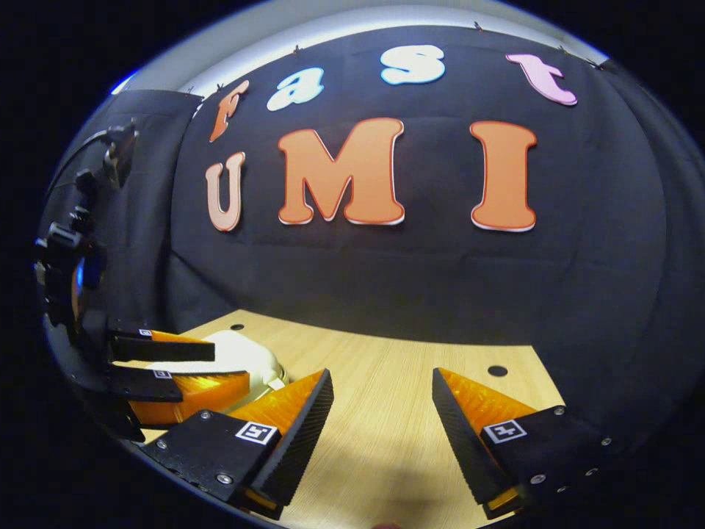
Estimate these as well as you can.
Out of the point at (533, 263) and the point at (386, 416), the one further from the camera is the point at (533, 263).
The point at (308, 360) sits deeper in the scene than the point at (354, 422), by 236 mm.
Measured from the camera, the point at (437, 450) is 259 mm away.
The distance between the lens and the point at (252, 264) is 769 mm.
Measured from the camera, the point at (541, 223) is 422 mm away.
